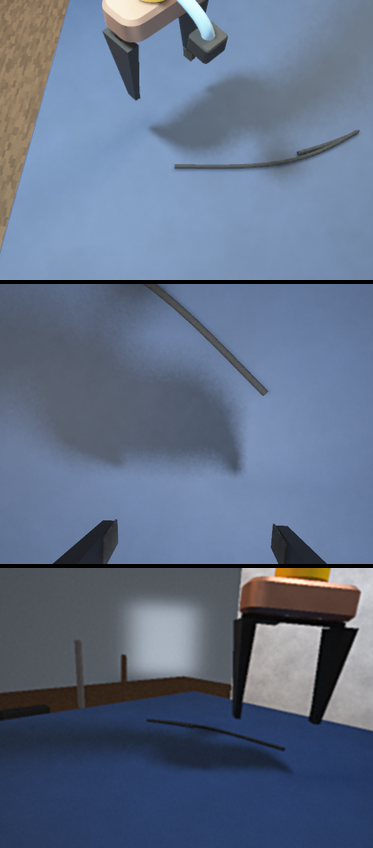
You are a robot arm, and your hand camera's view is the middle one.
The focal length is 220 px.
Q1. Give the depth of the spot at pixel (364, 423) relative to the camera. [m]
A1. The spot at pixel (364, 423) sits about 0.175 m away.

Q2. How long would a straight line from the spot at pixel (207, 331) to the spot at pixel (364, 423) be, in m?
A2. roughly 0.150 m

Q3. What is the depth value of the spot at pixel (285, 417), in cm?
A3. Depth: 18.0 cm.

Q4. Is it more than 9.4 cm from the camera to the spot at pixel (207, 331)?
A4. yes

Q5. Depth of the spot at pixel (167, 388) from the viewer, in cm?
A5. 18.7 cm.

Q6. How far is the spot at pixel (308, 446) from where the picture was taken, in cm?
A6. Roughly 18.2 cm.

